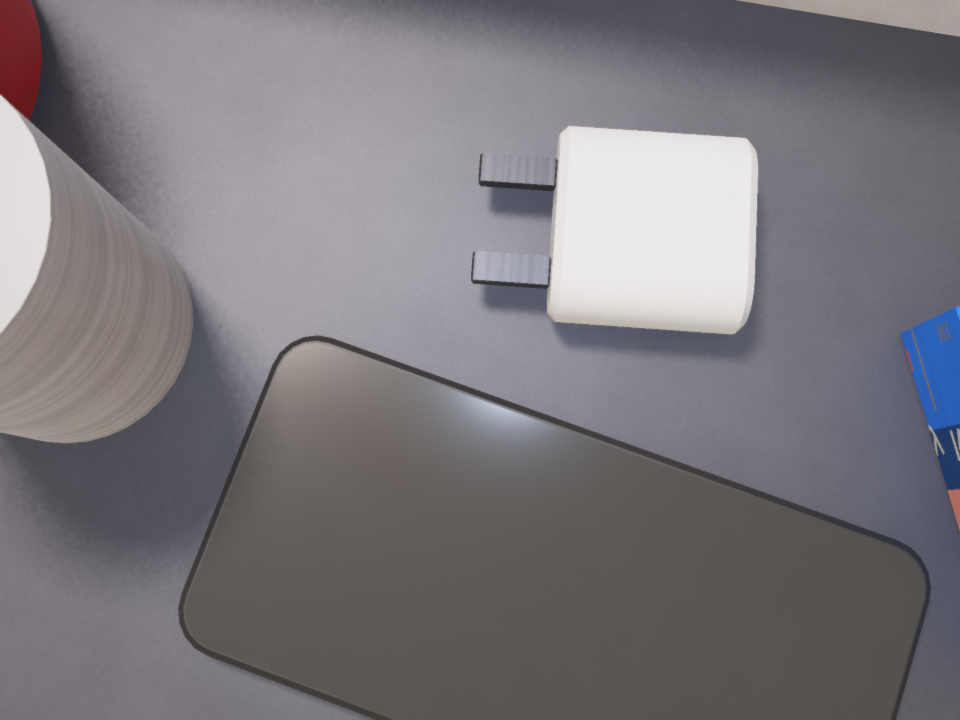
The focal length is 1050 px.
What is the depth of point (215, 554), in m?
0.217
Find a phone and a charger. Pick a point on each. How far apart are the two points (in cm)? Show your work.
Phone: at (529, 566), depth ~ 21.6 cm
Charger: at (637, 229), depth ~ 21.5 cm
Gap in the image plane ~ 7.3 cm
Depth gap = 21.6 - 21.5 = 0.1 cm
Distance = sqrt(gap in the image plane**2 + depth gap**2) = sqrt(7.3**2 + 0.1**2) = 7.3 cm
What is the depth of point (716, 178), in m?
0.217
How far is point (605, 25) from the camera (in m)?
0.244
